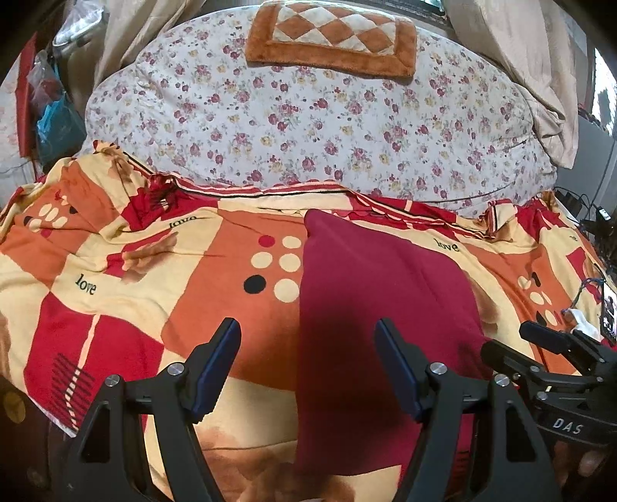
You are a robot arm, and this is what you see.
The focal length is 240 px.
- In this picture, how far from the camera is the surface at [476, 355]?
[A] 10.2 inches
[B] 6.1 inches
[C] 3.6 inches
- B
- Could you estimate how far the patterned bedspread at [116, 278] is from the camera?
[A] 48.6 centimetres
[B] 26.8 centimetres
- B
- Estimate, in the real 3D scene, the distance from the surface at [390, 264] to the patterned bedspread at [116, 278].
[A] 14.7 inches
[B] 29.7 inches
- A
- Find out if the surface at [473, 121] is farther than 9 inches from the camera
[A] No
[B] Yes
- B
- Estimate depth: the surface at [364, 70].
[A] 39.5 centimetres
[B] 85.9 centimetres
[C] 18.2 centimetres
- A
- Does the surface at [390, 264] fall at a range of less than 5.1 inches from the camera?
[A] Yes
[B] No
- B
